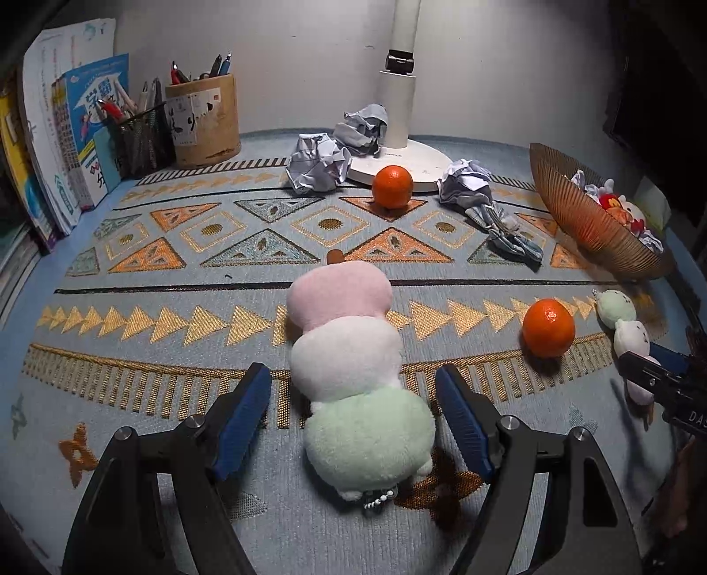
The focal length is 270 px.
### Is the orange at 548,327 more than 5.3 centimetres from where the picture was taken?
Yes.

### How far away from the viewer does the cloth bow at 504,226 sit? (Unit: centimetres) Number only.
21.7

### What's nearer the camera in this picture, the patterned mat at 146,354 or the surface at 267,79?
patterned mat at 146,354

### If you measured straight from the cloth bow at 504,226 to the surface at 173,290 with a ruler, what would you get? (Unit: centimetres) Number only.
27.7

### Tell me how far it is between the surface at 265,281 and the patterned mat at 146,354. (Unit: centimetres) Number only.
9.2

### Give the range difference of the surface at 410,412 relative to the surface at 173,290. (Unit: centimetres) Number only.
-7.1

